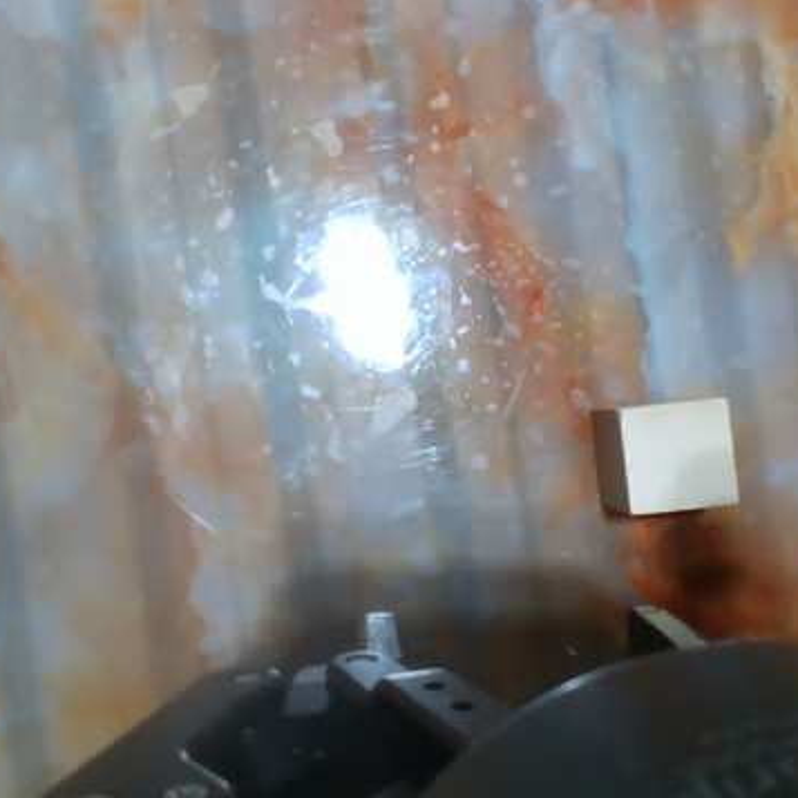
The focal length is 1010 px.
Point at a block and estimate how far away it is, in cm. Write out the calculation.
Position in the image: (665, 441)
Endpoints: (598, 465), (732, 451)
Span in pixels = √((732 - 598)² + (465 - 451)²) = 135 px
Actual span ≈ 3.9 cm
Distance = focal length · actual span / span in pixels = 1010 · 3.9 / 135 = 29.2 cm
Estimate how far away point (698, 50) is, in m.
0.311
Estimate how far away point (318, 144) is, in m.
0.309
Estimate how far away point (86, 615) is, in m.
0.304
